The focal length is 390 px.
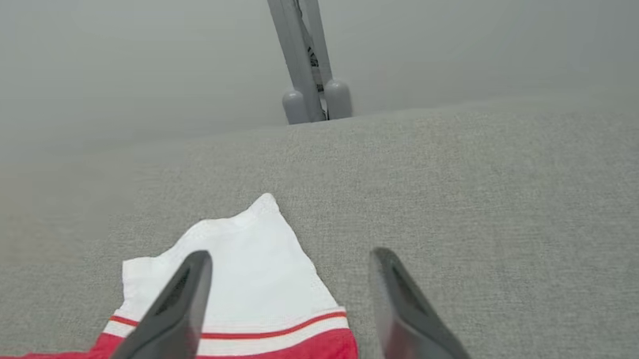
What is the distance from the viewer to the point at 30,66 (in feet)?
2.096

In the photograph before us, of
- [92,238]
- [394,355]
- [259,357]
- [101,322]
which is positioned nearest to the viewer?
[394,355]

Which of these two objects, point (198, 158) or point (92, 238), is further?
point (198, 158)

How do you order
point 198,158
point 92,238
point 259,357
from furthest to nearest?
point 198,158
point 92,238
point 259,357

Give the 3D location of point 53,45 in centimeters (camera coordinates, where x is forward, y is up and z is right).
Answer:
(60.7, 22.4, -44.2)

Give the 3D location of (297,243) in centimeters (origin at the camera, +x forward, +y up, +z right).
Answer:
(26.6, -4.4, -1.6)

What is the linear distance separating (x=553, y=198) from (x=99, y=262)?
33.6 centimetres

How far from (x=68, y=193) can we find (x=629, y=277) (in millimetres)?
462

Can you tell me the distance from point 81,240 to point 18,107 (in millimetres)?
582

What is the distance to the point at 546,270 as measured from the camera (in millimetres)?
233

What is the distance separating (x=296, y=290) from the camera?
0.238 metres

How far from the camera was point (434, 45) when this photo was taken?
1.963 ft

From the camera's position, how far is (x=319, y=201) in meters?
0.300

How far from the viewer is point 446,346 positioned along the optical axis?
0.248 ft

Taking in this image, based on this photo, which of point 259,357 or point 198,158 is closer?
point 259,357

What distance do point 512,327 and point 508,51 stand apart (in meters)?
0.497

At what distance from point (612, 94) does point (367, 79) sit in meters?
0.366

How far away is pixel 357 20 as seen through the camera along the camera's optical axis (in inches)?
22.79

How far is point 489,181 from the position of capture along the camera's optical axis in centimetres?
28.8

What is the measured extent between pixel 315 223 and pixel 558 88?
0.538m

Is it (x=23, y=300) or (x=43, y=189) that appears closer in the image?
(x=23, y=300)

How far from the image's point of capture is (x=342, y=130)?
36.7cm

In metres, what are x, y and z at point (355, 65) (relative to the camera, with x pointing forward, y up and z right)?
(0.635, 0.182, 0.054)
